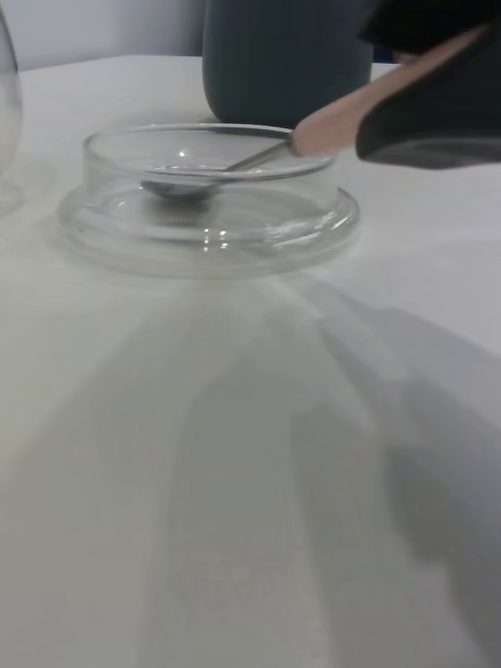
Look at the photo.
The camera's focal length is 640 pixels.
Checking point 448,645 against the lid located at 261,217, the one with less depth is point 448,645.
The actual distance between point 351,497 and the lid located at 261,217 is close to 13.1 centimeters.
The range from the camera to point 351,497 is 9.8 centimeters.
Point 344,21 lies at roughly 32.6 centimeters from the camera.
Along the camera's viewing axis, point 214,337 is 14.0 centimeters out.
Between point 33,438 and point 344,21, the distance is 29.1 centimeters.
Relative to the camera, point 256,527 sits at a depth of 9.2 centimeters.
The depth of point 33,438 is 10.8 centimeters.
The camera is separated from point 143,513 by 9.4 centimeters.
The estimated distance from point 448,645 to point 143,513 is 4.4 centimeters.
